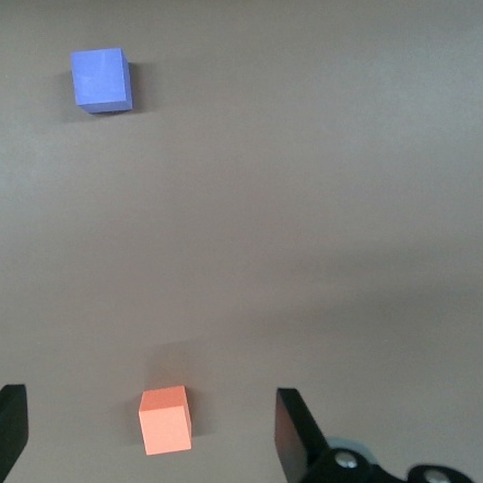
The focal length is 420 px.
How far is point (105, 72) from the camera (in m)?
0.491
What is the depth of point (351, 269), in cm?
58.1
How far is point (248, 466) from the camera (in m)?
0.626
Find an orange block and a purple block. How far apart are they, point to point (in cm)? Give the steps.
Orange block: at (165, 420), depth ~ 55.5 cm
Purple block: at (99, 80), depth ~ 49.2 cm
Gap across the image ~ 43.0 cm
Depth gap = 55.5 - 49.2 = 6.3 cm
Total distance = sqrt(gap across the image**2 + depth gap**2) = sqrt(43.0**2 + 6.3**2) = 43.5 cm
